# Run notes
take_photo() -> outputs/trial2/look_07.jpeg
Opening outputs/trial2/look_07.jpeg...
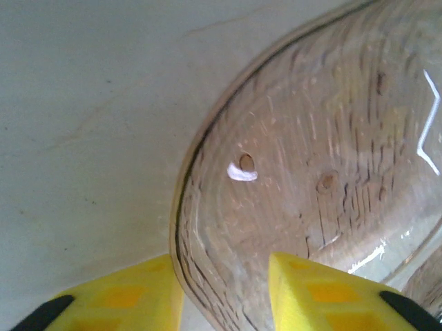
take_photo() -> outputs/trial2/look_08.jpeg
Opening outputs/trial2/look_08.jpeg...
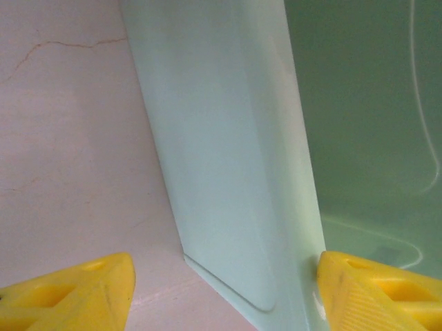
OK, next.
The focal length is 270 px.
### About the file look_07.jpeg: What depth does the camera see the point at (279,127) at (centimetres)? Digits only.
9.6

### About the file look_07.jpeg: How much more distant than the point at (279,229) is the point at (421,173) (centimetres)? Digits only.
3.4

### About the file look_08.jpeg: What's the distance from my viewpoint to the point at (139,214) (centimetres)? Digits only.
25.0

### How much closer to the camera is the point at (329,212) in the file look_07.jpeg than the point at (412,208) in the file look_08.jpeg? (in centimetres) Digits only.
14.3

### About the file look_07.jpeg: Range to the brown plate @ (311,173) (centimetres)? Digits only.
11.2

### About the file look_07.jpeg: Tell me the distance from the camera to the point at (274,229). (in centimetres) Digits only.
11.7

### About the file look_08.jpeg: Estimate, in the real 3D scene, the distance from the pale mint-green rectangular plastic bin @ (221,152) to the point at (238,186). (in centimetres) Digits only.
1.8

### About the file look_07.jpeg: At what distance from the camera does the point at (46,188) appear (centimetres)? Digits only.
7.1

